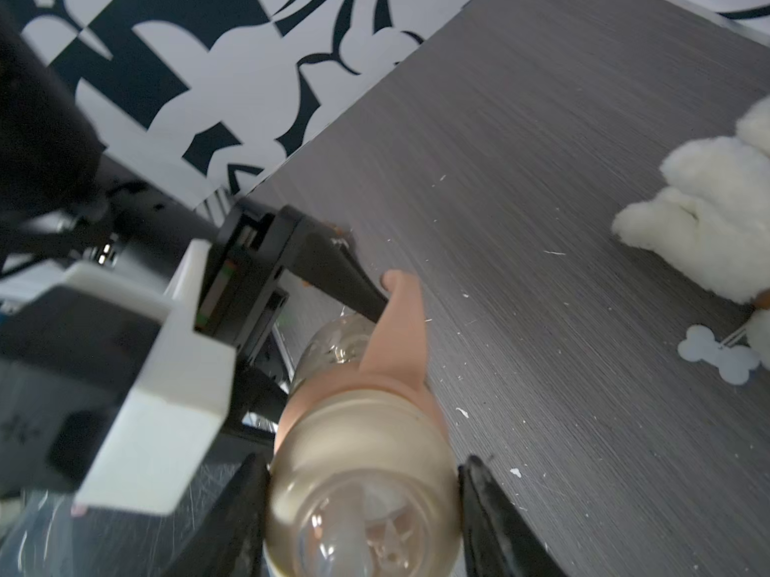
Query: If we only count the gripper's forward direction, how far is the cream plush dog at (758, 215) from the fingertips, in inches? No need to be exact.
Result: Around 8 in to go.
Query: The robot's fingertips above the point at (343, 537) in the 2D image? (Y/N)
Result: Y.
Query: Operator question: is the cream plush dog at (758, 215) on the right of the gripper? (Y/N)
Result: Y
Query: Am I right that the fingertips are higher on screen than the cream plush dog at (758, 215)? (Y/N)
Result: N.
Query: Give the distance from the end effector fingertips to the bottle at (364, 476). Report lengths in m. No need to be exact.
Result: The bottle at (364, 476) is 0.01 m away.
